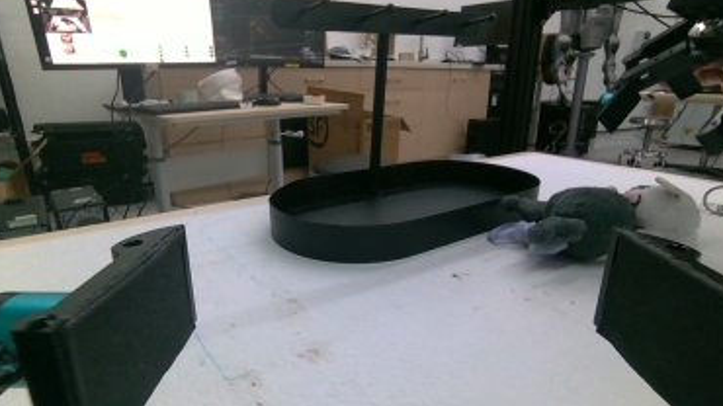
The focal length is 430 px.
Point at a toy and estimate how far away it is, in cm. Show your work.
Position in the image: (565, 225)
Edge pixels: (589, 188), (597, 256)
Apparent size = sqrt((597 - 589)**2 + (256 - 188)**2) = 68 px
Actual size ~ 5.1 cm
Distance = focal length * actual size / apparent size = 430 * 5.1 / 68 = 32.2 cm
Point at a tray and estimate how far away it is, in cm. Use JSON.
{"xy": [362, 215], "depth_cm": 42.0}
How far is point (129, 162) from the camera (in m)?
2.390
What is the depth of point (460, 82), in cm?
326.9
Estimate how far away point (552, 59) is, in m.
3.314
